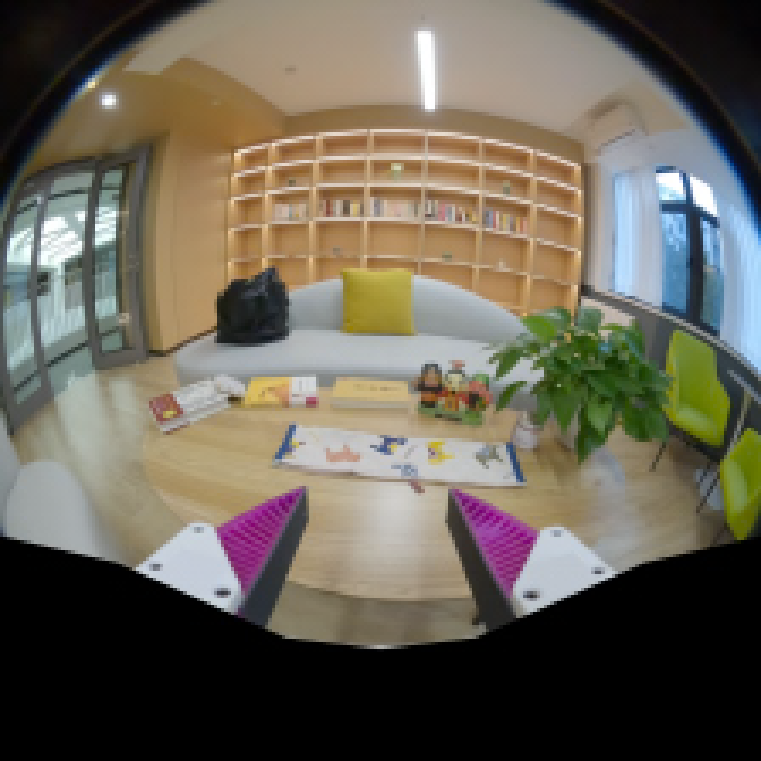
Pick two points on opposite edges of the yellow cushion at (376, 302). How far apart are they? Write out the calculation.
Real size ≈ 35.4 cm
Edges: (344, 302), (409, 302)
Size in the image = 409 - 344 = 65 px
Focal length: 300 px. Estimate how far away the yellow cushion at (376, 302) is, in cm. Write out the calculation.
Distance = focal length * real size / size in the image = 300 * 35.4 / 65 = 163.4 cm
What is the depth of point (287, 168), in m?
2.434
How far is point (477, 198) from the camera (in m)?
2.537
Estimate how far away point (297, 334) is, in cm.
151.9
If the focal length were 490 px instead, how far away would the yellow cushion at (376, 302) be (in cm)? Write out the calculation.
Distance = focal length * real size / size in the image = 490 * 35.4 / 65 = 266.9 cm
